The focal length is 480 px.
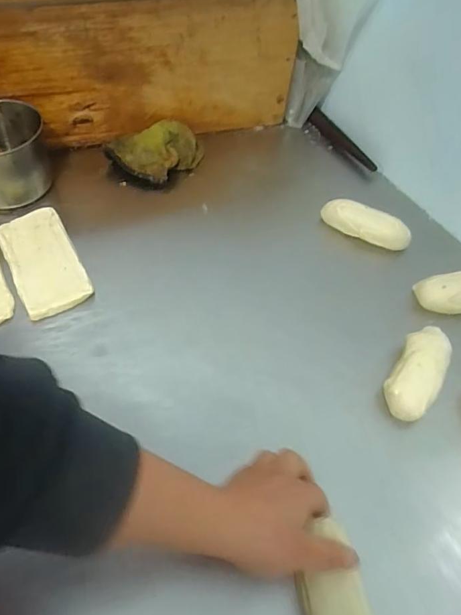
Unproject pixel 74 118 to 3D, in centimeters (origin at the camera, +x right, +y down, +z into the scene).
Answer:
(-25.8, -31.3, 74.6)

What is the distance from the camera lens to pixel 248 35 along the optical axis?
730 mm

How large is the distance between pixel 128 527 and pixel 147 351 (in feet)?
0.95

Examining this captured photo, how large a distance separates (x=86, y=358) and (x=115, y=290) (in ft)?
0.38

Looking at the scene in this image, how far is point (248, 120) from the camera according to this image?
851 millimetres

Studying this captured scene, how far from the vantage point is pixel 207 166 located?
80.7 cm

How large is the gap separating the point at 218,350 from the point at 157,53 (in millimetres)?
465

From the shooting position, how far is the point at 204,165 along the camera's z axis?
31.60 inches

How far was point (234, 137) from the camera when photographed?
2.804 ft

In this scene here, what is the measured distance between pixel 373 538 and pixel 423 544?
0.04 meters

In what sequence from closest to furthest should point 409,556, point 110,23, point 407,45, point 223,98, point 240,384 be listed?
point 409,556 → point 240,384 → point 110,23 → point 407,45 → point 223,98

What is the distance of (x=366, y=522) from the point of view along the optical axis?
1.641ft

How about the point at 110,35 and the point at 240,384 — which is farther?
the point at 110,35

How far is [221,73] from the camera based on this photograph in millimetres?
764

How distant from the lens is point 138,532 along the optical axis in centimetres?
30.9

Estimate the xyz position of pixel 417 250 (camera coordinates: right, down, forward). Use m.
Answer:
(0.262, -0.085, 0.721)

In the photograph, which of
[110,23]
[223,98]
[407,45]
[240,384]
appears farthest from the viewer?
[223,98]

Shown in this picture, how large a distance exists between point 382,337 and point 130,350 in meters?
0.31

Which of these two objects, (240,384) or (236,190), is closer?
(240,384)

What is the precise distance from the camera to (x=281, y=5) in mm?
709

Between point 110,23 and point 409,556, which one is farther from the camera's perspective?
point 110,23

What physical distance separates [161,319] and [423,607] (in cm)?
38.2

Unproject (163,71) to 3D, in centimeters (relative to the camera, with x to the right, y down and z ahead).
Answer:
(-10.9, -37.6, 73.0)
